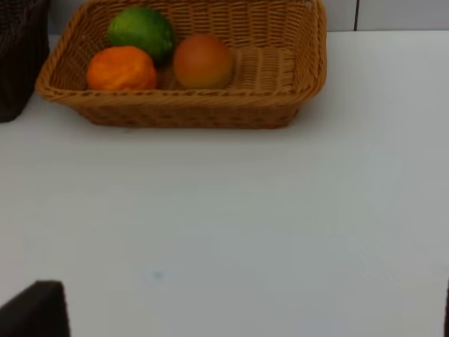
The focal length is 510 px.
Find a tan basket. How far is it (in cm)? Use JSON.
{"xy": [181, 113], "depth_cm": 53.0}
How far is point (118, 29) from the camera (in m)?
0.579
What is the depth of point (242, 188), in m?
0.498
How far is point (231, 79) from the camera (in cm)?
60.5
